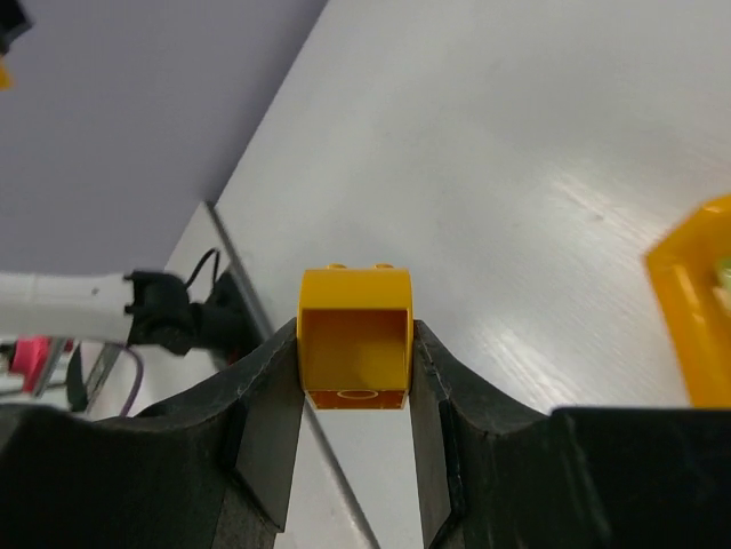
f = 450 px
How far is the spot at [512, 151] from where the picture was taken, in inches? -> 14.9 in
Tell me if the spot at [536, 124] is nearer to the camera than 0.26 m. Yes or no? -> No
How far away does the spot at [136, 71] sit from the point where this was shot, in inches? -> 25.2 in
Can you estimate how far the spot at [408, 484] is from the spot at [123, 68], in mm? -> 658 mm
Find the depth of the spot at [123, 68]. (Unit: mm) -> 631 mm
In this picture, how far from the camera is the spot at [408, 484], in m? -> 0.376 m
